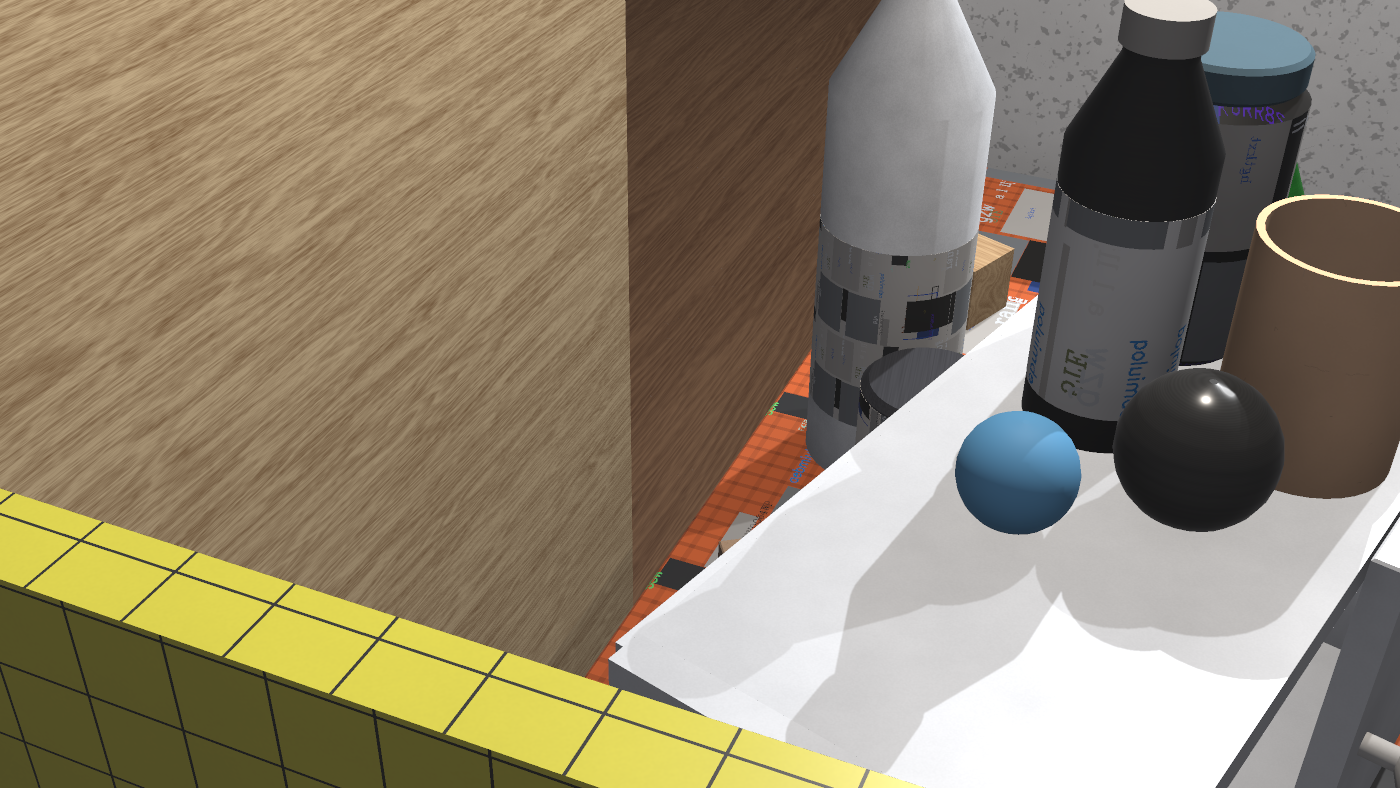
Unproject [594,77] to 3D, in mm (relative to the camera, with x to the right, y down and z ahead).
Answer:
(-90, -270, 1314)

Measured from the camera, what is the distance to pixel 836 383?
2.896 ft

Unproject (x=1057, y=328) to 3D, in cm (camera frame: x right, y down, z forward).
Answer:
(13.1, -2.4, 56.4)

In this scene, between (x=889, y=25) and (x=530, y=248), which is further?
(x=530, y=248)

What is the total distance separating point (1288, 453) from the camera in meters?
0.553

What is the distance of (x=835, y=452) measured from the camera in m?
0.907

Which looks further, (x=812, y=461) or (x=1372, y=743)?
(x=812, y=461)

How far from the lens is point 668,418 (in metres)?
2.459

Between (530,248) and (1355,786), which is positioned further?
(530,248)

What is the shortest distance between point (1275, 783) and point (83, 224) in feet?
2.111

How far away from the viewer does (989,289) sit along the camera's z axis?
1.055 m

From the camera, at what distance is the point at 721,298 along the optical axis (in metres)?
2.773

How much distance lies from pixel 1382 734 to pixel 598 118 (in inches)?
34.17

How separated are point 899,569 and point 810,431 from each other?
405mm

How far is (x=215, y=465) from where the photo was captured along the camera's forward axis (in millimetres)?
944

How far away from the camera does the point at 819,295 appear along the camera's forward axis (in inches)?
34.38

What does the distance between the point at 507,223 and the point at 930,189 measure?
1.669ft
